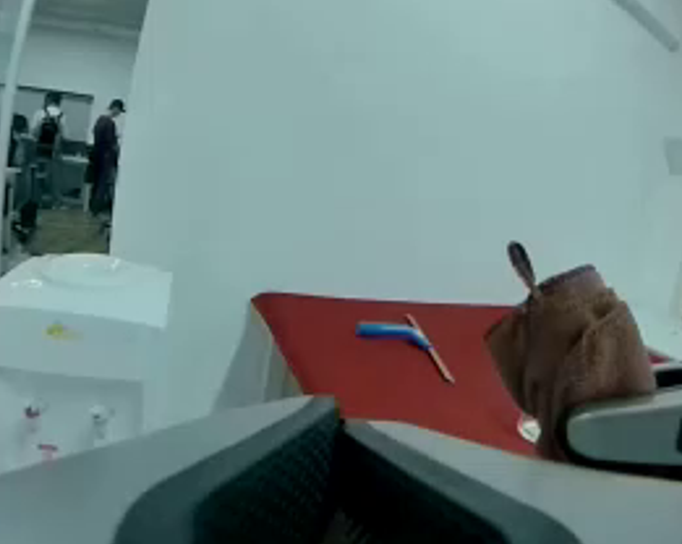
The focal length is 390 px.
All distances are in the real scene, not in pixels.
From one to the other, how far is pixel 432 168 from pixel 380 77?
309 millimetres

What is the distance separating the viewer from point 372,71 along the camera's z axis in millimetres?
985

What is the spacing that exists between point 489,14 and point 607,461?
1322mm

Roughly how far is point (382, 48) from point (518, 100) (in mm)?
524

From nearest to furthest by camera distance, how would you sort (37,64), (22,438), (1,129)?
(22,438), (1,129), (37,64)

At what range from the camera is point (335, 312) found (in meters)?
1.027

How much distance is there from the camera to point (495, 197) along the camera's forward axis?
1.243 meters

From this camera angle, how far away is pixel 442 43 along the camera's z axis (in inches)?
40.61

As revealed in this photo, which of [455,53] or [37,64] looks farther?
[37,64]

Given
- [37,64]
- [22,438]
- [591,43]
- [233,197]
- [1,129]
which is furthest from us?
[37,64]

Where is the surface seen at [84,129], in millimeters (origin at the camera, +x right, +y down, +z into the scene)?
(-3416, -1834, 4480)

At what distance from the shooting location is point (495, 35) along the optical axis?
108.6 cm

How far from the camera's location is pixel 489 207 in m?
1.245

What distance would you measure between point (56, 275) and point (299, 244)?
23.63 inches

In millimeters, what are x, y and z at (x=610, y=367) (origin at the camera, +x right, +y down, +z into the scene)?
(131, 49, 172)

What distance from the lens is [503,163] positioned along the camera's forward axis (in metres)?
1.218

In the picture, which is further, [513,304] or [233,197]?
[513,304]

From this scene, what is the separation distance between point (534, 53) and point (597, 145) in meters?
0.487

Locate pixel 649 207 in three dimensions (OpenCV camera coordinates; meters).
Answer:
(1.493, -0.278, 1.618)

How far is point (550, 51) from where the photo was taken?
117.5cm

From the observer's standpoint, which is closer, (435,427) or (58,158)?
(435,427)

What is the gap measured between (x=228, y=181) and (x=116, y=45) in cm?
503.5

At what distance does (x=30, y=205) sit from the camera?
11.097 feet
